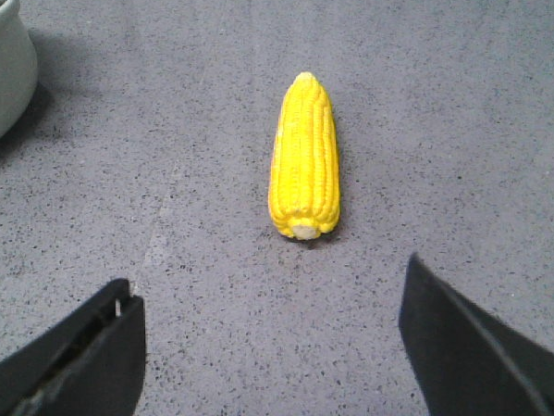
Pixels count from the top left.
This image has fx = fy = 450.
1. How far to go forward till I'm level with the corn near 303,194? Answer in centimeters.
About 18.8cm.
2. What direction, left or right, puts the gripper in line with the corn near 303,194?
Right.
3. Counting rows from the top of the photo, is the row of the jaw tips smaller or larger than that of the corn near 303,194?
Larger.
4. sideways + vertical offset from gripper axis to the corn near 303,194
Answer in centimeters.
Right 2.5cm and down 4.4cm.
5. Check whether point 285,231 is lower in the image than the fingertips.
No.
